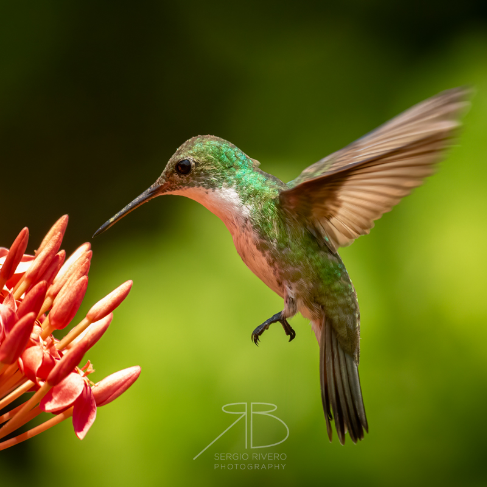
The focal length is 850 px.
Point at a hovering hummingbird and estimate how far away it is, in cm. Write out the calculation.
Position in the image: (315, 228)
Endpoints: (330, 438), (336, 152)
Size in pixels = sqrt((336 - 330)^2 + (438 - 152)^2) = 286 px
True size: about 6.3 cm
Distance = focal length * true size / size in pixels = 850 * 6.3 / 286 = 18.7 cm
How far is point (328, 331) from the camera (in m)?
0.203
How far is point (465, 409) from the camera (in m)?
0.294
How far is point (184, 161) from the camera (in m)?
0.179
